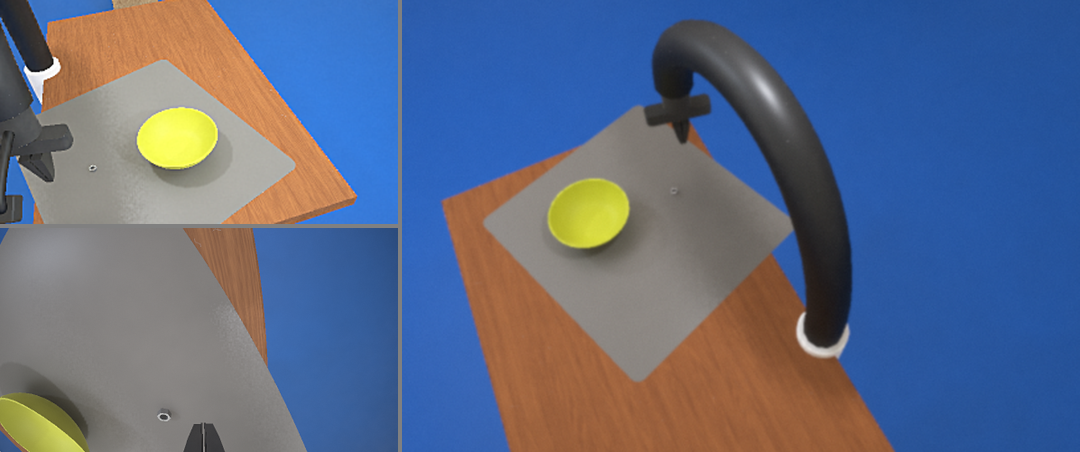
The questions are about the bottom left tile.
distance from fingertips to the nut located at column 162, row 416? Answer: About 10.9 cm straight-line.
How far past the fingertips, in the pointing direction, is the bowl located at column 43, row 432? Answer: About 6.3 cm along the axis.
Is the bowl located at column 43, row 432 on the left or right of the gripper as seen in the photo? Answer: Hmm, left.
